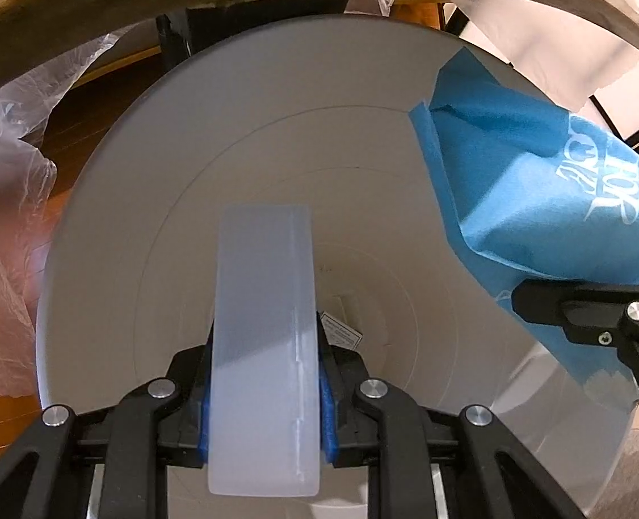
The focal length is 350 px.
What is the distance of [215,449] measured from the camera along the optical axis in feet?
0.21

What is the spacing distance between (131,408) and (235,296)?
36 mm

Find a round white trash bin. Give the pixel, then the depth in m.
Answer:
(133,189), 0.101 m

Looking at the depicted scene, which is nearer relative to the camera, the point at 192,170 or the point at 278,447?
the point at 278,447

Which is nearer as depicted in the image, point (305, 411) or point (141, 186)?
point (305, 411)

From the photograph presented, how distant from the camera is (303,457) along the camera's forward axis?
0.217 ft

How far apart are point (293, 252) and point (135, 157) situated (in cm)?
6.2

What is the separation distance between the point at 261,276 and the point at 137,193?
5.5 centimetres

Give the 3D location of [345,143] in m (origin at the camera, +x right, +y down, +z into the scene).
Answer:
(0.011, -0.046, 0.133)

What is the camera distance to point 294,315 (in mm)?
80

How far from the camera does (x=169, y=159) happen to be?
0.345ft

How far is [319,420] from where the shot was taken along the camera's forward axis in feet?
0.23

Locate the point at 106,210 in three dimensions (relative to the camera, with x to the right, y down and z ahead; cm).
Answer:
(-6.8, -1.5, 9.6)

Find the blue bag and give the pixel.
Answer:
(552,212)

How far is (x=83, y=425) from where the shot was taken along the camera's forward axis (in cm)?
5.8

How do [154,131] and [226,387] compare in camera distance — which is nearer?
[226,387]

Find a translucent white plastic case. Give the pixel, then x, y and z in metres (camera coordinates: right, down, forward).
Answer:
(264, 324), at (-0.012, 0.015, 0.078)

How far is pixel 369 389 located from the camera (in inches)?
2.92

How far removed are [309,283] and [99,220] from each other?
0.231 ft

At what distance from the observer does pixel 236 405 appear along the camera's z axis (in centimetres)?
7.0
